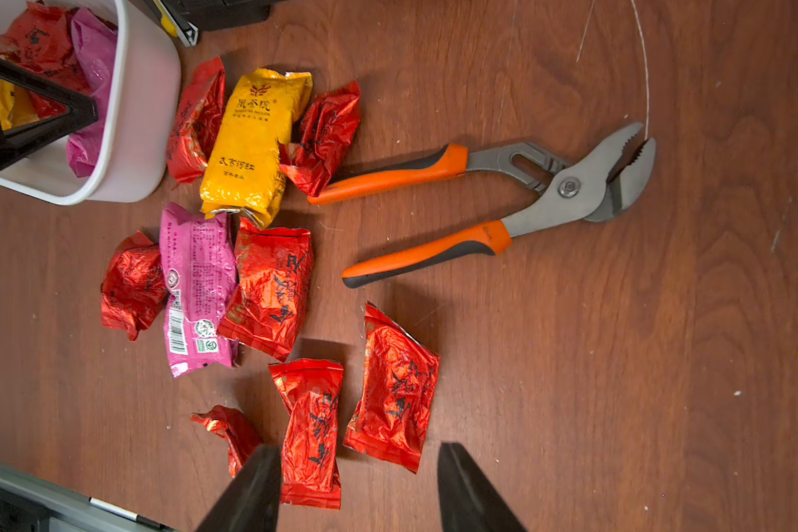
In image terms, the vertical direction the pliers near (591, 191) must move to reach the red tea bag near (389, 422) is down.
If the robot picked up the red tea bag near (389, 422), it would carry it to the pliers near (591, 191) by moving it to the right in the frame.
